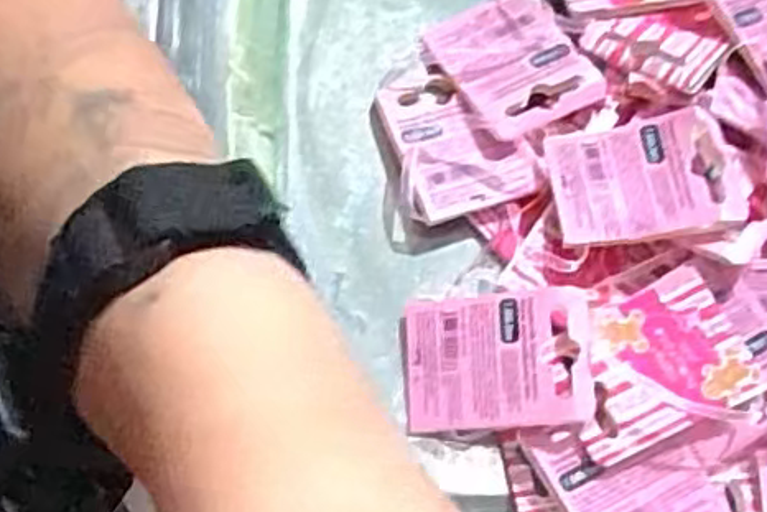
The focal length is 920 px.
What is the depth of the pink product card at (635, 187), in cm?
31.0
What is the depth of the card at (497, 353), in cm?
30.3
